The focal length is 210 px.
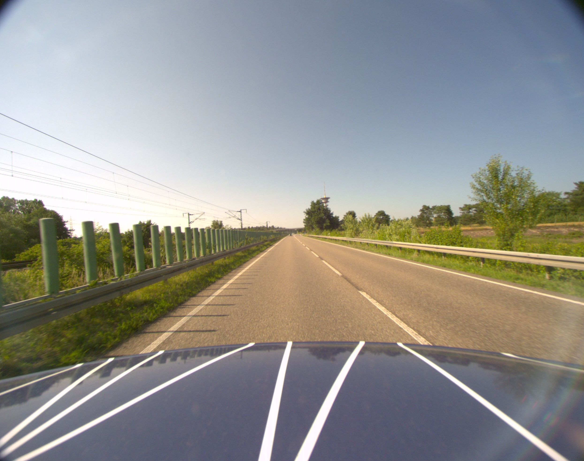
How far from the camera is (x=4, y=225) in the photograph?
63611mm

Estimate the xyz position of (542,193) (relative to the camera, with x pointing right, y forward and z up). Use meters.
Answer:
(9.19, 7.99, 1.37)

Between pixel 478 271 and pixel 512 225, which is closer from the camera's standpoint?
pixel 478 271

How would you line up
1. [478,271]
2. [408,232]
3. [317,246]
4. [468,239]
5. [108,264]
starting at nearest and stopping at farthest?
[108,264] < [478,271] < [468,239] < [408,232] < [317,246]

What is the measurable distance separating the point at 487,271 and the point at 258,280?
8.36 metres

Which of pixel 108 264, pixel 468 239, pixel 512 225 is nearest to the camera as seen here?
pixel 108 264

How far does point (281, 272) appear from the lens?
29.7 feet

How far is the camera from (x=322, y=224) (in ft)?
217

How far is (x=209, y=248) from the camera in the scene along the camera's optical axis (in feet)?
32.5

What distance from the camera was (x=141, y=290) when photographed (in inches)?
192

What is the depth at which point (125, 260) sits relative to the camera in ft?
27.3

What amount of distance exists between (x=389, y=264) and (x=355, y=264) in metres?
1.60

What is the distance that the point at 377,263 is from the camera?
10.5m

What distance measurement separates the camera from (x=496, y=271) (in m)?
7.65

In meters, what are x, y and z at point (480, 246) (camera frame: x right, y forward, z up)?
(8.79, 10.09, -0.74)

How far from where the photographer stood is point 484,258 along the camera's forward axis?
7.63 metres

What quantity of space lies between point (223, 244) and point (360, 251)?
1028 cm

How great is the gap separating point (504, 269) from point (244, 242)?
15.3m

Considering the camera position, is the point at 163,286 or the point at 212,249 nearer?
the point at 163,286

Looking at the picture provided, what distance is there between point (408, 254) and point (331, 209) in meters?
59.9

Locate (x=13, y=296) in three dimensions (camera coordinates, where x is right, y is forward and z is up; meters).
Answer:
(-6.50, 4.88, -1.53)

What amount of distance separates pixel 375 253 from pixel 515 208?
7.24 metres
